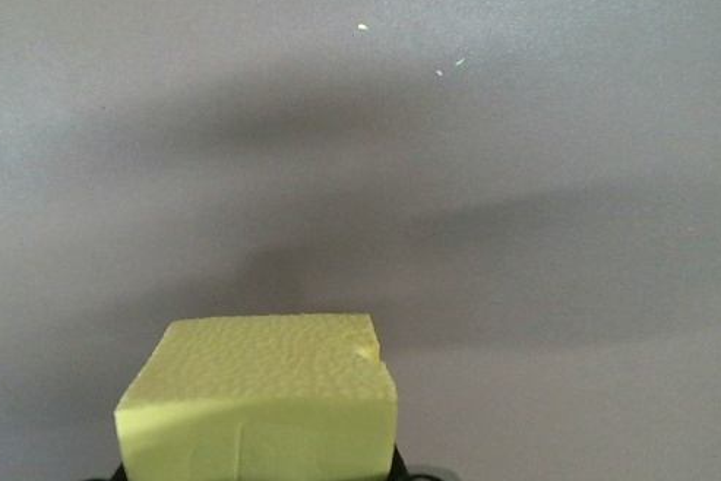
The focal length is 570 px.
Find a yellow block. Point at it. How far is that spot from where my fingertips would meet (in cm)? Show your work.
Where the fingertips would meet: pixel (270, 432), depth ≈ 16.4 cm
Yellow block: pixel (256, 420), depth ≈ 11.3 cm
Forward = object depth − fingertip depth = 11.3 − 16.4 = -5.1 cm
Right of the fingertips ≈ 0.1 cm
Down from the fingertips ≈ -2.1 cm
Straight-line distance = √(forward² + right² + down²) = √((-5.1)² + 0.1² + (-2.1)²) = 5.5 cm
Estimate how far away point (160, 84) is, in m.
0.244
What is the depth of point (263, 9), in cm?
22.9
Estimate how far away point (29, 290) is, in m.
0.283
